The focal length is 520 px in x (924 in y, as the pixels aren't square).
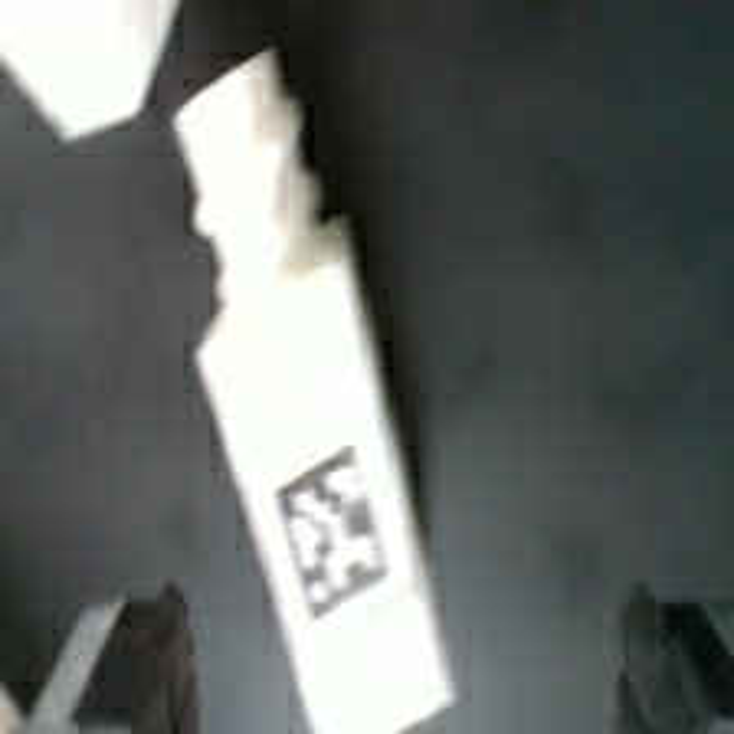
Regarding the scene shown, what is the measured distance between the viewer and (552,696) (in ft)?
0.497

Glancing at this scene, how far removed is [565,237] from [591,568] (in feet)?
0.177

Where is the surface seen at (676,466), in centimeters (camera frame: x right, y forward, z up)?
(8.2, 14.0, -1.6)

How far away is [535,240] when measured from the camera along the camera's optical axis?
0.422 feet

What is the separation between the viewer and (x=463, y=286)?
0.130 metres

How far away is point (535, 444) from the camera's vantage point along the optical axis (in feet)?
0.453

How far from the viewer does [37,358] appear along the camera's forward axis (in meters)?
0.131

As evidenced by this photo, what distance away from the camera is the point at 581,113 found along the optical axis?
123 mm

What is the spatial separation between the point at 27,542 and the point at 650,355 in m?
0.168

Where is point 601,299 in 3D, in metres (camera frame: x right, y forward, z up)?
(0.058, 0.131, 0.009)

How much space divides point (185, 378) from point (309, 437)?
0.038 m

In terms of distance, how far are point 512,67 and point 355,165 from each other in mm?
39

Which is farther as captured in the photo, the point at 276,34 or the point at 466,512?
the point at 466,512

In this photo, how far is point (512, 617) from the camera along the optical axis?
147 mm

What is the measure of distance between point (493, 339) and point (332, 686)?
0.064 m

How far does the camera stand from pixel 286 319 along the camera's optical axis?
0.111 metres

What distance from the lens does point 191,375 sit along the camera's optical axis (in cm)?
13.3

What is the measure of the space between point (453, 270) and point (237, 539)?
0.071m

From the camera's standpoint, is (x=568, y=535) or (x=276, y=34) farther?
(x=568, y=535)

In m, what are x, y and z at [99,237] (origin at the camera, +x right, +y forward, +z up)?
(-0.066, 0.126, 0.017)
